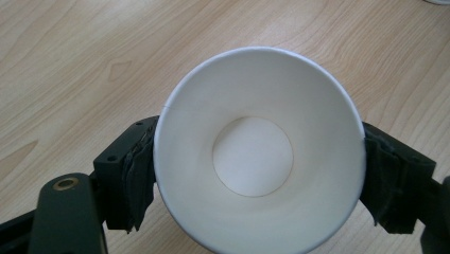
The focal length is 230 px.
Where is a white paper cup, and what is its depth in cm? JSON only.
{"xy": [260, 155], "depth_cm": 12.8}
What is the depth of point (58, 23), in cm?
17.8
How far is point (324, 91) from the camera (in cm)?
8.9
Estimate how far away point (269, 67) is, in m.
0.09
